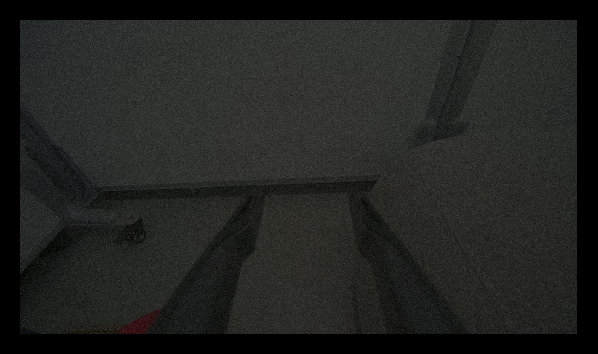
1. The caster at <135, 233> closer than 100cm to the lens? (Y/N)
Y
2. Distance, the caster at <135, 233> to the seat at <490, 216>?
69.4cm
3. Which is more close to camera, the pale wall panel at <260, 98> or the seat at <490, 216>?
the seat
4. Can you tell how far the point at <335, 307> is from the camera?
40.9cm
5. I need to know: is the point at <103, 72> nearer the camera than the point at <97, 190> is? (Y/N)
Y
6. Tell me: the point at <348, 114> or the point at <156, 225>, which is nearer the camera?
the point at <348, 114>
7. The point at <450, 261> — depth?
14.5cm
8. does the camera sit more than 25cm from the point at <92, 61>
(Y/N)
Y
